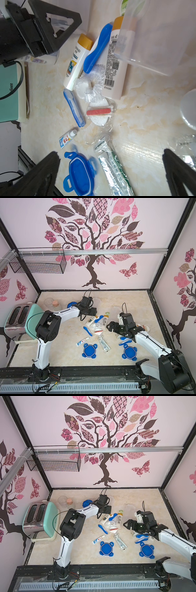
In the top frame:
Query: Find the gripper-frame vertical offset from the pointing axis to the wrapped razor seen at (111, 167). (Unit: inches) Answer in JSON. Count down as positive.
Result: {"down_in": 4.4}
Query: How much approach distance remains between the fingertips and the wrapped razor seen at (111, 167) (inches)? Answer in JSON.
Result: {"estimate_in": 2.4}
